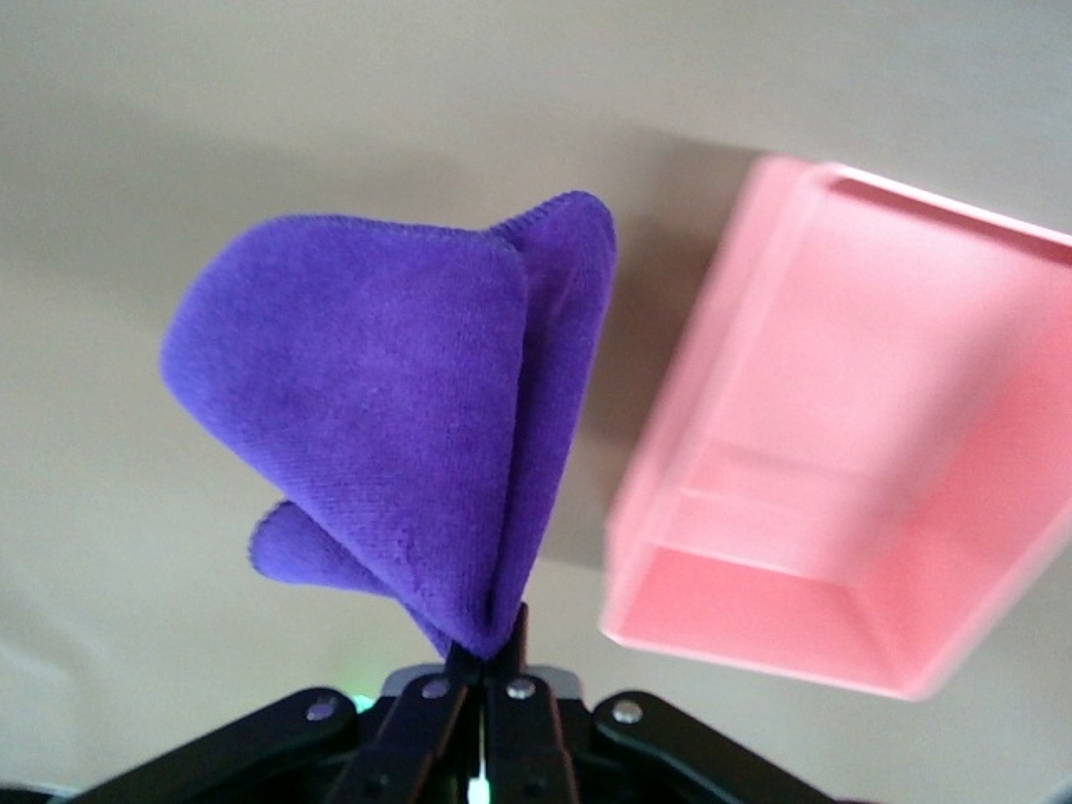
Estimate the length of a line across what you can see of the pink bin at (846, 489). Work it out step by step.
Real size ≈ 32.7 cm
Edge pixels: (790, 674), (939, 198)
Size in pixels = √((939 − 790)² + (674 − 198)²) = 499 px
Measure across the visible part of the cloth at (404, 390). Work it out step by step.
Real size ≈ 9.7 cm
Edge pixels: (173, 324), (570, 438)
Size in pixels = √((570 − 173)² + (438 − 324)²) = 413 px
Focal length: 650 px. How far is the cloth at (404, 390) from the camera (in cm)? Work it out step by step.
Depth = focal length × real size ÷ size in pixels = 650 × 9.7 ÷ 413 = 15.3 cm
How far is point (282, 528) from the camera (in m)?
0.175
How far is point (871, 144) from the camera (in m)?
0.372
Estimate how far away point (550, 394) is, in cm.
14.7
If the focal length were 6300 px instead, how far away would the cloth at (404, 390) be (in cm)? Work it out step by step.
Depth = focal length × real size ÷ size in pixels = 6300 × 9.7 ÷ 413 = 148.0 cm
